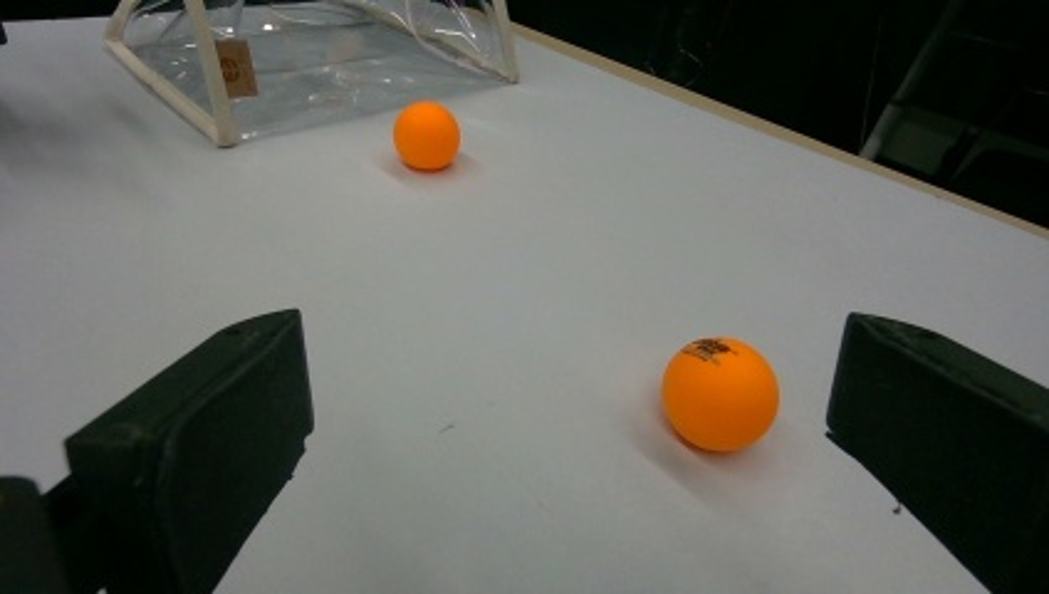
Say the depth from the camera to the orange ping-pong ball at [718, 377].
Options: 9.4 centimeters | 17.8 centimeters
17.8 centimeters
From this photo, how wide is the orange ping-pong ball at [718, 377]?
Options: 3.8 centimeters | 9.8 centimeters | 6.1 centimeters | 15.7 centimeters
3.8 centimeters
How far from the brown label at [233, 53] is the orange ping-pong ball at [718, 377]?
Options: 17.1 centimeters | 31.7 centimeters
31.7 centimeters
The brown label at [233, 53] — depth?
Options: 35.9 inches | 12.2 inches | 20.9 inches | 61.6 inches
12.2 inches
